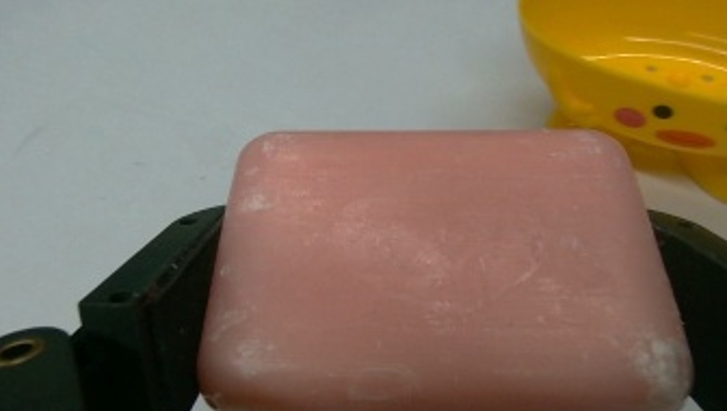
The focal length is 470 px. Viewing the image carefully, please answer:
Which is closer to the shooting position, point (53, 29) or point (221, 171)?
point (221, 171)

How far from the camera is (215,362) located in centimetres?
6.7

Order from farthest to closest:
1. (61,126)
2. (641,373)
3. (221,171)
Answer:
(61,126), (221,171), (641,373)

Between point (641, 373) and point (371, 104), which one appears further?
point (371, 104)

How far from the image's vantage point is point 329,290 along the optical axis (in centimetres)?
7.0

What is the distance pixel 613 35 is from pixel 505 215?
0.152 m

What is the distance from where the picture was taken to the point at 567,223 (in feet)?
0.236

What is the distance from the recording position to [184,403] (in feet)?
0.242

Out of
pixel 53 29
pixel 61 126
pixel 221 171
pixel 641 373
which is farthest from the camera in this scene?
pixel 53 29

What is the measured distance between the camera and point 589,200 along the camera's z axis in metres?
0.074

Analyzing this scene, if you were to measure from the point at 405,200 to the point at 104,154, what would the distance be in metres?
0.210

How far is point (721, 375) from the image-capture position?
0.069 metres

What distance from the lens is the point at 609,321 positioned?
0.210 feet

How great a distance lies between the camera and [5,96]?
27.7 centimetres

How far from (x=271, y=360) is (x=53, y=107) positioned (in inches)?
10.38

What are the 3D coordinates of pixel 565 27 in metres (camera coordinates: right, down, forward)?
(0.078, -0.069, 0.178)

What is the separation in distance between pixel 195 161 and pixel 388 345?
0.599 feet

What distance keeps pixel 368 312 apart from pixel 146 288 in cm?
3.1

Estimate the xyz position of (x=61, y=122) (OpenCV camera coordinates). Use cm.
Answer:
(-15.9, -4.4, 25.6)

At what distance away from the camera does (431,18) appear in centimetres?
25.8

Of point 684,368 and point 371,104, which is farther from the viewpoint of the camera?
point 371,104

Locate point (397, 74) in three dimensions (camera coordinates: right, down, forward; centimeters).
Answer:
(1.7, -6.6, 23.7)

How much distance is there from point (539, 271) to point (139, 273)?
59mm
